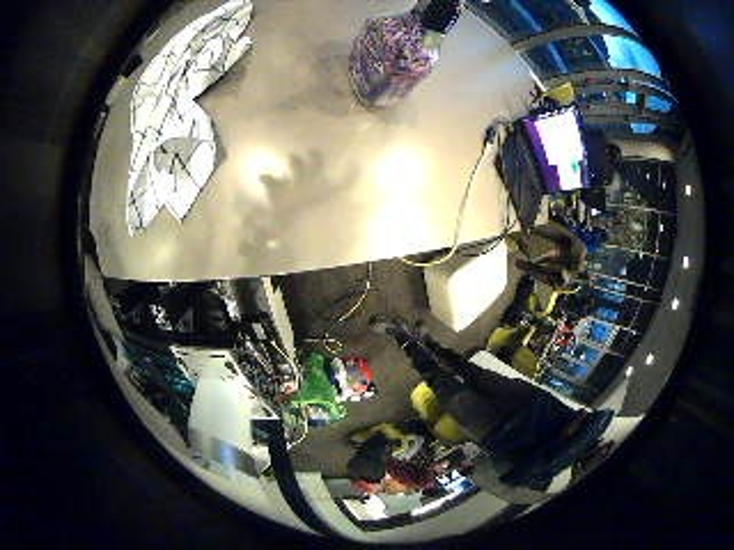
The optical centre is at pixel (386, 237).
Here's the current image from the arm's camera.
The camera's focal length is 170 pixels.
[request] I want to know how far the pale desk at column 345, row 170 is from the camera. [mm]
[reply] 247 millimeters
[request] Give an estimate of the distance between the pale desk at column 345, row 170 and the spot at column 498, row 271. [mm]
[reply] 1245 millimeters
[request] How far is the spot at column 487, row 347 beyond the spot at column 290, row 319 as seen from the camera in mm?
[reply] 1069 millimeters
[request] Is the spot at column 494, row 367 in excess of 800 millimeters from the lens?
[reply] yes
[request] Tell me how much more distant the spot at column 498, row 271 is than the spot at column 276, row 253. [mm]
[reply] 869 millimeters
